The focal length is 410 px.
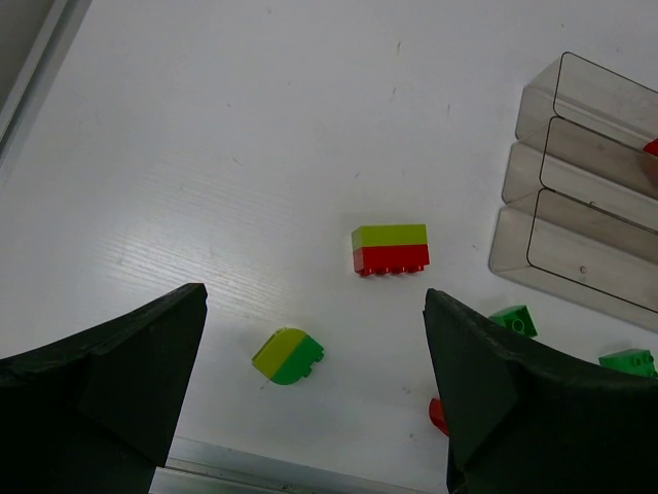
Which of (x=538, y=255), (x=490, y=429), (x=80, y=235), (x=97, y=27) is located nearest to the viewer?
(x=490, y=429)

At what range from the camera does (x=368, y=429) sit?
0.36 metres

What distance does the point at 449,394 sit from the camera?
0.382ft

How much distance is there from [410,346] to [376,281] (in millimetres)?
69

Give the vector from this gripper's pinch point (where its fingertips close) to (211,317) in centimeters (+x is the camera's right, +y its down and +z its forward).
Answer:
(-9.7, 4.2, 20.2)

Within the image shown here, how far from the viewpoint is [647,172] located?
18.78 inches

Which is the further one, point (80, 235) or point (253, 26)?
point (253, 26)

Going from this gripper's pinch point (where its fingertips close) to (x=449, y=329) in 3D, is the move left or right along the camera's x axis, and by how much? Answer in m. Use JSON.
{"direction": "right", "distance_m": 0.041}

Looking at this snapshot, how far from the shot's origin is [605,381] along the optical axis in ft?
0.21

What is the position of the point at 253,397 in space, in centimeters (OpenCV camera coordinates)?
(-6.5, 12.7, 34.8)

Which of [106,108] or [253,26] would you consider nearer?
[106,108]

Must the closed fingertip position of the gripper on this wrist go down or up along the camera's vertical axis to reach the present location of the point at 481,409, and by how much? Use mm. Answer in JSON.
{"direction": "down", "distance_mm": 20}

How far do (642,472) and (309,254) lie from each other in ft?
1.10

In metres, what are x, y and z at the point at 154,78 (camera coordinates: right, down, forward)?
(-0.163, -0.161, 0.374)

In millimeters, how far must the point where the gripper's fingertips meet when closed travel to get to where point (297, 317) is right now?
223

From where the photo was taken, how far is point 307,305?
0.37 meters

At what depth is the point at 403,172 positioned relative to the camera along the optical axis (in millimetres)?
412

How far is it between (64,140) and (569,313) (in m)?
0.52

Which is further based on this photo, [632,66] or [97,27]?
[632,66]

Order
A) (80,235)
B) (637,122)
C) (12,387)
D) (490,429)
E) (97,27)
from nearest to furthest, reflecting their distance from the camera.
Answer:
(12,387), (490,429), (80,235), (97,27), (637,122)

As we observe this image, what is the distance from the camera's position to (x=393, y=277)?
392 millimetres

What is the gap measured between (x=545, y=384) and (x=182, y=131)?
37.5 centimetres

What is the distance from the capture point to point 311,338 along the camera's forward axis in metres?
0.34

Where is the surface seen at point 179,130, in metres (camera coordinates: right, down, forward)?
(-0.138, -0.111, 0.372)

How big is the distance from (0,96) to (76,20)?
3.83 inches

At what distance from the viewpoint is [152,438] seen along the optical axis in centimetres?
10.7

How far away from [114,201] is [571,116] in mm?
499
